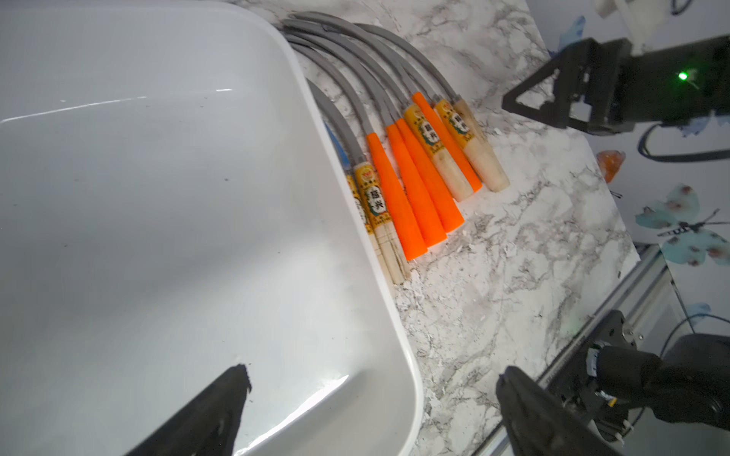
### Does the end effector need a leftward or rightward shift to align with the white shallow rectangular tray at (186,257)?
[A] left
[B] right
[A] left

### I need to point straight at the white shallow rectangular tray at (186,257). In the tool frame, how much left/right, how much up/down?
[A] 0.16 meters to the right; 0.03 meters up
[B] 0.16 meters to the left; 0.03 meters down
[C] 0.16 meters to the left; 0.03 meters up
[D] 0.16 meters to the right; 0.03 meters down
[B] 0.16 meters to the left; 0.03 meters down

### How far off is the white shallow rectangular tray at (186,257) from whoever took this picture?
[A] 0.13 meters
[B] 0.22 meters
[B] 0.22 meters

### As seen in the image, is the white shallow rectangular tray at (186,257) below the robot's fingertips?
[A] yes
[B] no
[B] no

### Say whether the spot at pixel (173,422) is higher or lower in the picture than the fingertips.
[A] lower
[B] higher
[A] lower

